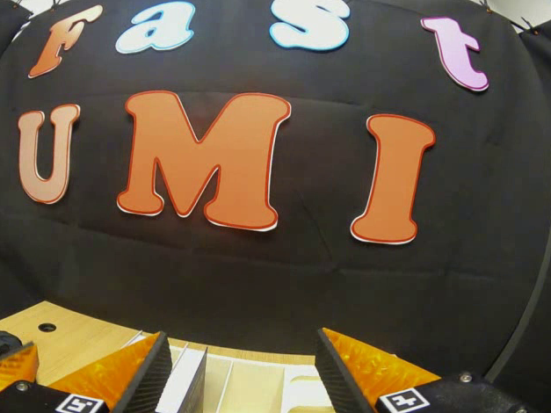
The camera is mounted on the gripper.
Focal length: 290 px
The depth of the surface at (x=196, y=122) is 52.8 cm.
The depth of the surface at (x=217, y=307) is 62.1 cm.
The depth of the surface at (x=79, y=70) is 53.3 cm.
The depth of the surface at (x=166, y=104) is 52.4 cm.
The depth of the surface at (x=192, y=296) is 61.7 cm.
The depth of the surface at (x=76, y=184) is 56.6 cm.
